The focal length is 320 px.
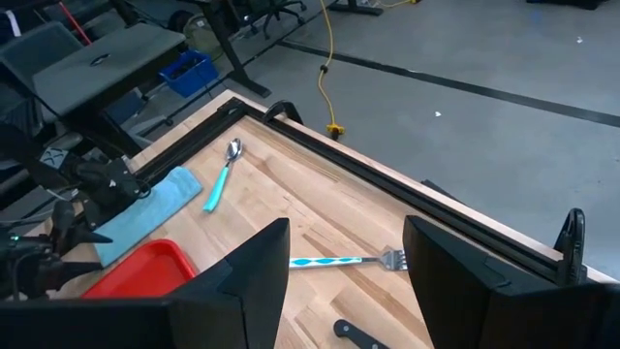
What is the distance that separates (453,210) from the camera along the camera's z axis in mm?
435

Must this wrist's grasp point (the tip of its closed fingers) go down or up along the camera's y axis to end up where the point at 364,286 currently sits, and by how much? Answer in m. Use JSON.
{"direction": "down", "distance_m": 0.129}

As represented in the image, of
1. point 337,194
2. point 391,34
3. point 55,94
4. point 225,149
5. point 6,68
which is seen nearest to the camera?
point 337,194

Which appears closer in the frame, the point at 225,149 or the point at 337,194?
the point at 337,194

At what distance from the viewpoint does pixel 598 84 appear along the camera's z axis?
161.1 centimetres

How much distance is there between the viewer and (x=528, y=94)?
171.7 cm

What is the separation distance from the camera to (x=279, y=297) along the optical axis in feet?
0.285

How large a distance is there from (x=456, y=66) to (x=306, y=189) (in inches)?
76.80

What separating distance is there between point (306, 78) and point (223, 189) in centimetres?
216.3

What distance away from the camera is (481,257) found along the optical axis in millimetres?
73

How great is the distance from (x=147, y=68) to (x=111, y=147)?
274 millimetres

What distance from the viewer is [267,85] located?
275.1cm

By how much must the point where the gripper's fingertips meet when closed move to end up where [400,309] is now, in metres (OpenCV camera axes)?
(0.093, 0.146, 0.275)

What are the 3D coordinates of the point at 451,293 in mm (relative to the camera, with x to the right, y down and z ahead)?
(32, 27, 73)

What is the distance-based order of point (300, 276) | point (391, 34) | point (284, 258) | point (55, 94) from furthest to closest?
point (391, 34), point (55, 94), point (300, 276), point (284, 258)

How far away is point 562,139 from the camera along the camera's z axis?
4.792 ft

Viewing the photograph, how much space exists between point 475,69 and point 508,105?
1.371 ft

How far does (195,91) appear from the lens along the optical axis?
3.058 m

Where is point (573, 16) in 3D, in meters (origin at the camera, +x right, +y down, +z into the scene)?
(1.691, -1.034, 2.045)

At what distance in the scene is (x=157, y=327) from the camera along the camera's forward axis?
0.036 m

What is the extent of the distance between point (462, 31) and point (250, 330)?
2768 mm

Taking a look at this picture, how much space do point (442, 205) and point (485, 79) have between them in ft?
5.960

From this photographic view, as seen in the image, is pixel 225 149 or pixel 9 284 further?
pixel 225 149

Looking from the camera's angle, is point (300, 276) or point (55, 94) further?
point (55, 94)

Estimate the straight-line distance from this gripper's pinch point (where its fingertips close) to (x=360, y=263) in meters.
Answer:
0.351

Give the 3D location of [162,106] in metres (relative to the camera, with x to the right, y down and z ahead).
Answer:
(-1.487, -0.666, 3.040)

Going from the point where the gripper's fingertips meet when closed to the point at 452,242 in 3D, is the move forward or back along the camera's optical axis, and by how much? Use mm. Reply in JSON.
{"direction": "back", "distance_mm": 27}
